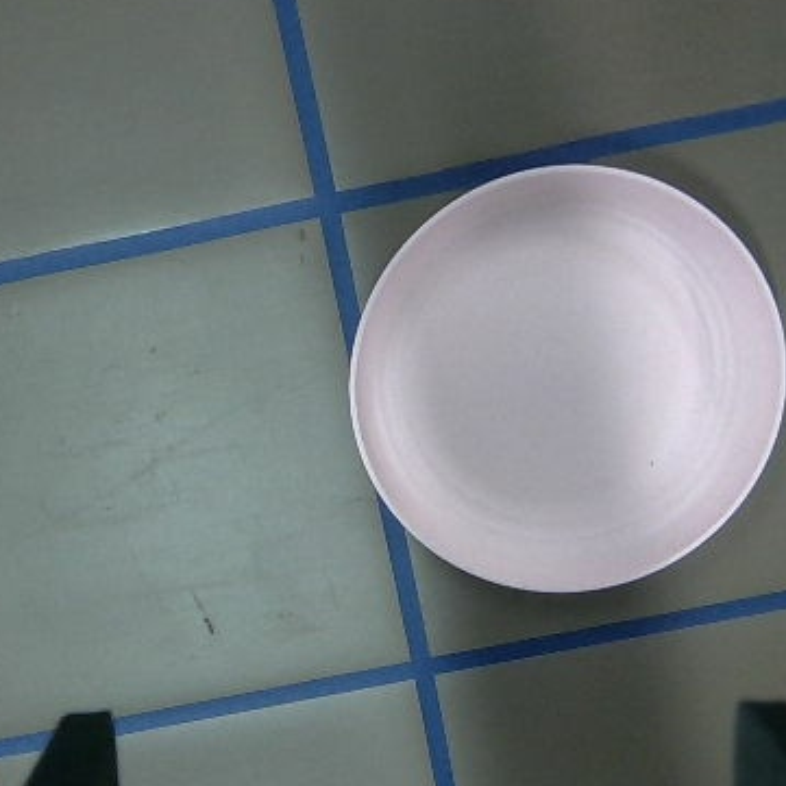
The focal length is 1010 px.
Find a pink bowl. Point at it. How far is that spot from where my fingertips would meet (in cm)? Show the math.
Where the fingertips would meet: pixel (416, 733), depth ≈ 16.0 cm
Pink bowl: pixel (567, 388), depth ≈ 48.4 cm
Ahead = object depth - fingertip depth = 48.4 - 16.0 = 32.4 cm
Right of the fingertips ≈ 9.6 cm
Down from the fingertips ≈ -4.8 cm
Distance = sqrt(ahead^2 + right^2 + down^2) = sqrt(32.4^2 + 9.6^2 + (-4.8)^2) = 34.1 cm
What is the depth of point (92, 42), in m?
0.459
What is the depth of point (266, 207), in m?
0.472
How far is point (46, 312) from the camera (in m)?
0.482
